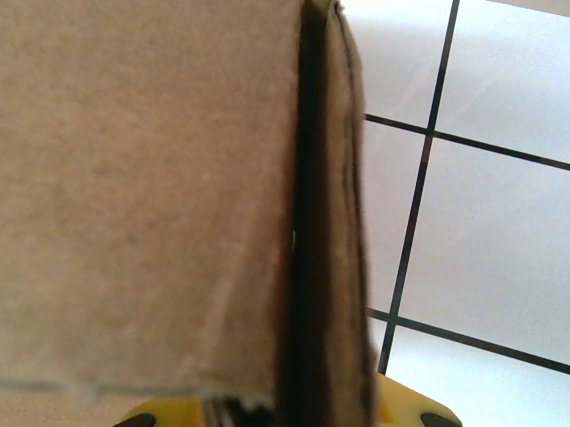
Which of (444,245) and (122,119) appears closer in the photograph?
(122,119)

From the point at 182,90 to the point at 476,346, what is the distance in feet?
0.555

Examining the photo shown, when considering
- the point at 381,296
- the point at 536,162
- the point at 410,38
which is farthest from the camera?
the point at 410,38

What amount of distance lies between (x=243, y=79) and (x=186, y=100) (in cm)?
1.2

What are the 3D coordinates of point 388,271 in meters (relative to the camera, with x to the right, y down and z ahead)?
(0.049, 0.028, 0.188)

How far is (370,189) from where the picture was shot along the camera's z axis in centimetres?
20.1

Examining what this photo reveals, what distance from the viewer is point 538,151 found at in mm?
208

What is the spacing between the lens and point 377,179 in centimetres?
20.3

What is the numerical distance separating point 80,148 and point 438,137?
0.187 m

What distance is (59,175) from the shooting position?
65mm

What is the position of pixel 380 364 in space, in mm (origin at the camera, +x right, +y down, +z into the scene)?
(43, 67, 174)

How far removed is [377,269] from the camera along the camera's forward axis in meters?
0.188

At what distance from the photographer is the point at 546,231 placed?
0.638ft

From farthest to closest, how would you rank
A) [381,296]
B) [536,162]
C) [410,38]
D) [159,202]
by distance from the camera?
[410,38] → [536,162] → [381,296] → [159,202]

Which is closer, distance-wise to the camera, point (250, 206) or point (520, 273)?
point (250, 206)

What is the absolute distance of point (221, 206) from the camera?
0.214 ft

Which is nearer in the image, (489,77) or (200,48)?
(200,48)

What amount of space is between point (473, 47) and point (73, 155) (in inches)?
9.16

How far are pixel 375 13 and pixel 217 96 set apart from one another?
0.655 ft

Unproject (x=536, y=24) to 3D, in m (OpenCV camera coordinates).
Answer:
(0.146, -0.110, 0.234)

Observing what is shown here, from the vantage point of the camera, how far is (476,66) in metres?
0.225

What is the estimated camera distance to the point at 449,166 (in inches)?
8.07

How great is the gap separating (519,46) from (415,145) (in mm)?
91
